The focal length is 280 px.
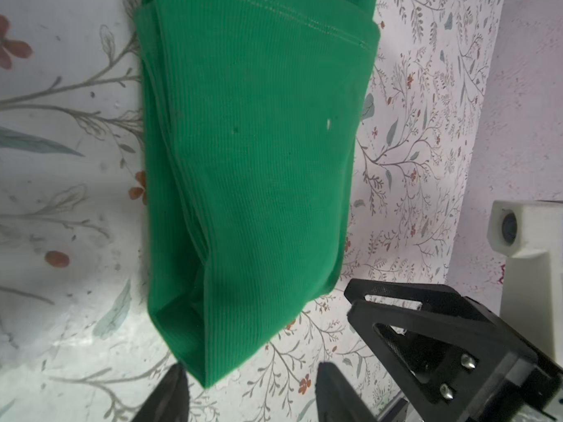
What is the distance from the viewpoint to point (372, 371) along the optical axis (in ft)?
1.199

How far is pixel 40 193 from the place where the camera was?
0.301 feet

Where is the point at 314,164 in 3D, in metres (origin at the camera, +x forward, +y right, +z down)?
(0.151, 0.016, -0.023)

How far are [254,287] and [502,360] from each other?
5.34 inches

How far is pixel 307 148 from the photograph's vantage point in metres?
0.148

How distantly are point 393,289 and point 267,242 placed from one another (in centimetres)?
13.4

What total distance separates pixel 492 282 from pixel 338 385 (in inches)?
26.71

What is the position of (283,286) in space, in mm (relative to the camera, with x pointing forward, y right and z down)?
(135, 0, 35)

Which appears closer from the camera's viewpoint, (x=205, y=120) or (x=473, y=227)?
(x=205, y=120)

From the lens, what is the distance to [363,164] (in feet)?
0.868

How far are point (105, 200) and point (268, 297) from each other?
8.1cm

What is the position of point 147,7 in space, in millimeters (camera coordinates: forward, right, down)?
(102, -51, -72)

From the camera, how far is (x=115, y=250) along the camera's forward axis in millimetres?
113

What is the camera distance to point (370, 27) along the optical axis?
176 millimetres

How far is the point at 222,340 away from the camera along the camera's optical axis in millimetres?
117

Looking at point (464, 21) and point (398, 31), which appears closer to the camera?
point (398, 31)

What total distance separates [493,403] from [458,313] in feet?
0.184

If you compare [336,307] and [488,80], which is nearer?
[336,307]

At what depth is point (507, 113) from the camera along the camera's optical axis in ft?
2.007

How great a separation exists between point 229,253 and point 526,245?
16.9 cm

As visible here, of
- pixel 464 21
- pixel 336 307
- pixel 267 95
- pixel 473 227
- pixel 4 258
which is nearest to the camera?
pixel 4 258

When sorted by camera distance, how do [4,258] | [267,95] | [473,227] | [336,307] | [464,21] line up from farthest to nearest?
[473,227] > [464,21] > [336,307] > [267,95] > [4,258]

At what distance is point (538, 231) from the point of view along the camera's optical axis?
16.7 centimetres
